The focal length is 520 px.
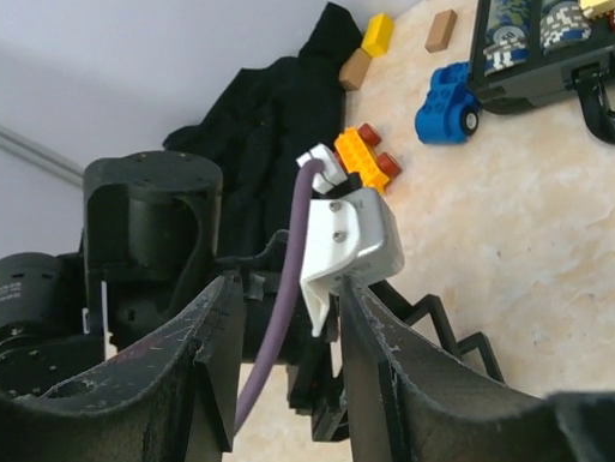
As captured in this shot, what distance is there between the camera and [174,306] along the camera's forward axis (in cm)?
28.1

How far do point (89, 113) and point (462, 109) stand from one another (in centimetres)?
66.7

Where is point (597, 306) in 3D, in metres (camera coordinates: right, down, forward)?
(0.205, 0.053, 0.369)

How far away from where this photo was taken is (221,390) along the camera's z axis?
0.354 ft

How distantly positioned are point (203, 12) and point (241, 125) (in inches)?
6.63

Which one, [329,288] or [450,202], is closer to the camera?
[329,288]

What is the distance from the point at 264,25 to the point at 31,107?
45.6 cm

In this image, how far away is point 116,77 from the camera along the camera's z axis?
0.82m

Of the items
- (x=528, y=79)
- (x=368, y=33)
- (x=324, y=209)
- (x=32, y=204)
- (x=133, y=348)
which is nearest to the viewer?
(x=133, y=348)

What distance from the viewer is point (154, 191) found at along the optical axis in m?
0.25

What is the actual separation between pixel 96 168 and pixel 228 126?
55.3 cm

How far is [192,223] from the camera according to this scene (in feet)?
0.86

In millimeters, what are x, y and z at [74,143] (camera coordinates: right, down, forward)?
(-440, -165, 966)

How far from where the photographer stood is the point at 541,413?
34 millimetres

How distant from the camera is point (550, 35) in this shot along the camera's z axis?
1.379 ft

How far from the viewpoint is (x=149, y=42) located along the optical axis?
76.3 cm

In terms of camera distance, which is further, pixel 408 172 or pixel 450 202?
pixel 408 172

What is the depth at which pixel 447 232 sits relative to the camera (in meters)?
0.49

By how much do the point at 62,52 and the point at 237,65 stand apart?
0.892ft

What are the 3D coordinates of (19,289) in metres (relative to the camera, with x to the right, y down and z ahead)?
(-0.148, 0.030, 0.264)

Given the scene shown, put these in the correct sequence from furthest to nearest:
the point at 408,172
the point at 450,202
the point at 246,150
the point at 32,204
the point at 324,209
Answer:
the point at 32,204 > the point at 246,150 > the point at 408,172 > the point at 450,202 > the point at 324,209

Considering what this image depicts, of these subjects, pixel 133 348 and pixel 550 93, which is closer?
pixel 133 348

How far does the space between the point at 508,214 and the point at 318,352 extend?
246 mm
